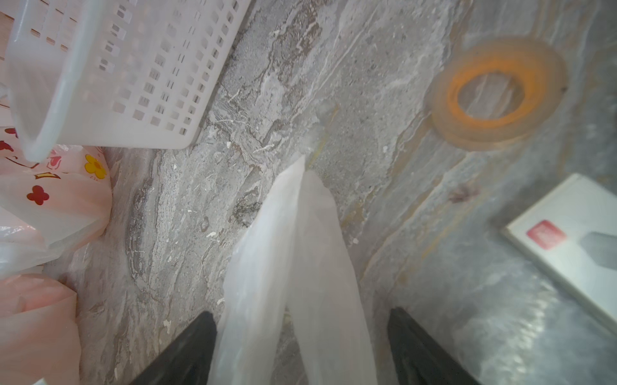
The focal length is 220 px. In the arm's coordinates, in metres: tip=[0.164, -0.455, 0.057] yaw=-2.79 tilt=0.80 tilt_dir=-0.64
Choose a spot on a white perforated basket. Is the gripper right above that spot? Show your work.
White perforated basket: pixel (116, 66)
Where the gripper would land: (337, 296)
Gap right in the image ≈ -0.115 m
Gap up in the image ≈ 0.137 m
Image right, in the arm's axes = (cos(yaw), sin(yaw)) = (cos(-2.79), sin(-2.79)) = (-0.939, -0.344)
Image up, in the arm's axes = (-sin(yaw), cos(yaw)) = (0.344, -0.939)
Move = gap right × image right + gap up × image up = -0.115 × (-0.939, -0.344) + 0.137 × (0.344, -0.939) = (0.155, -0.089) m
Target = tip + move = (0.164, -0.455) + (0.155, -0.089) = (0.319, -0.544) m
Distance to move = √(0.155² + (-0.089)²) = 0.179 m
Lined up (within 0.02 m)? 0.179 ≥ 0.02, so no
